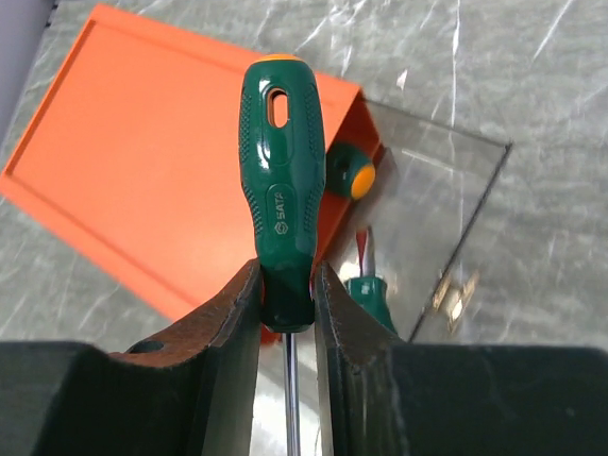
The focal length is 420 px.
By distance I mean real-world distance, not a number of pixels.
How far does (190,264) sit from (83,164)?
119 mm

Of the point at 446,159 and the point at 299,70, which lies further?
the point at 446,159

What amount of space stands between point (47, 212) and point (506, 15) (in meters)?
0.400

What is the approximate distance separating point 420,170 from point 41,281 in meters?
0.430

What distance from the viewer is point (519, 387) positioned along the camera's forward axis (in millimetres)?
32

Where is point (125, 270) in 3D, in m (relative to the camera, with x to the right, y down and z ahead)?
(-0.108, 0.026, 0.252)

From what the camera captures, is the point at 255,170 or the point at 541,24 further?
the point at 541,24

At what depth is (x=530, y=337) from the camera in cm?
30.3

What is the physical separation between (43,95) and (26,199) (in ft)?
1.066

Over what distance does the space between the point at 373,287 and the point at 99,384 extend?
21.9 centimetres

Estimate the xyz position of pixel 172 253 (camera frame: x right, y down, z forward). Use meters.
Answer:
(-0.077, 0.015, 0.246)

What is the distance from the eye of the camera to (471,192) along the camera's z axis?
0.337 meters

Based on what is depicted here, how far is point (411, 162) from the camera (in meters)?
0.358

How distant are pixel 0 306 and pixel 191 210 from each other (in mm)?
392

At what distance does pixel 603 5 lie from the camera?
0.331m

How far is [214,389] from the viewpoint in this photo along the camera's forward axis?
0.249 feet

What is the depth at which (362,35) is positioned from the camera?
400mm

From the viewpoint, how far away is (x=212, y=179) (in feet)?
0.811

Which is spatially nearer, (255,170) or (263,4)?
(255,170)

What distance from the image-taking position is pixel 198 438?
67 millimetres

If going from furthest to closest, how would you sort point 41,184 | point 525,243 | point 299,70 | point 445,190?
point 445,190
point 525,243
point 41,184
point 299,70

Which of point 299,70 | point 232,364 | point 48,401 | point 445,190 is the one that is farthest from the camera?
point 445,190

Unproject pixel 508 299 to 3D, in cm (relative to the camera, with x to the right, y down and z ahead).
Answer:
(15.3, 5.3, 31.2)
